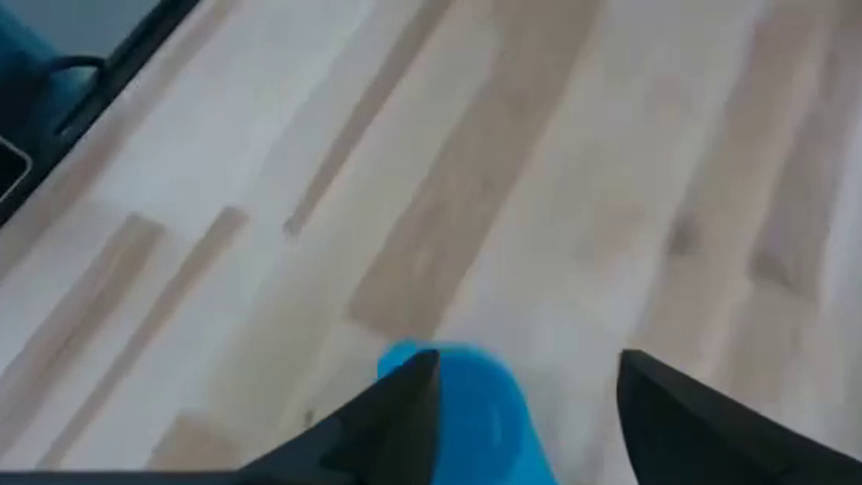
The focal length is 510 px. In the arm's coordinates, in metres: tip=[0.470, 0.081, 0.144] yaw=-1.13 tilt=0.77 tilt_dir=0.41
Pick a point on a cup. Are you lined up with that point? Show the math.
Cup: at (471, 425)
Where the gripper would land if lowered straight down: (502, 440)
Gap right in the image ~ -0.014 m
Gap up in the image ~ 0.005 m
Image right, in the arm's axes = (cos(yaw), sin(yaw)) = (cos(-1.13), sin(-1.13)) = (0.427, -0.904)
Image up, in the arm's axes = (-sin(yaw), cos(yaw)) = (0.904, 0.427)
Move = gap right * image right + gap up * image up = -0.014 * (0.427, -0.904) + 0.005 * (0.904, 0.427) = (-0.001, 0.015) m
New position = tip + move = (0.470, 0.081) + (-0.001, 0.015) = (0.469, 0.096) m
Distance to move = sqrt((-0.001)**2 + 0.015**2) = 0.015 m
Lined up (within 0.02 m)? 0.015 < 0.02, so yes
